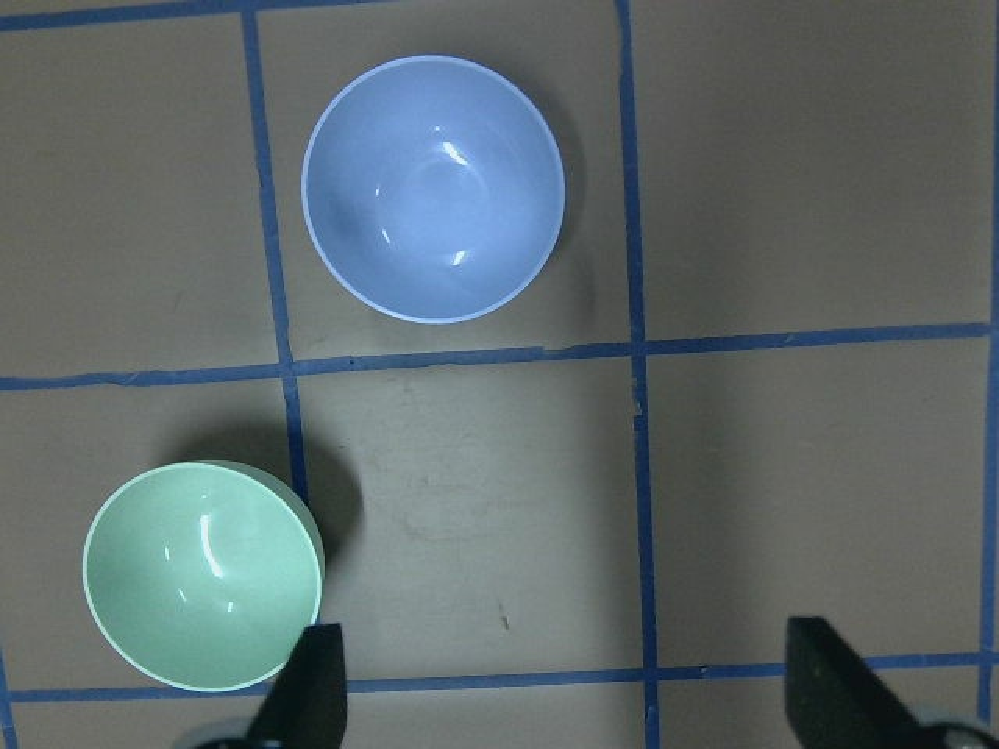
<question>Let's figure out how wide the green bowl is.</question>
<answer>6 inches</answer>
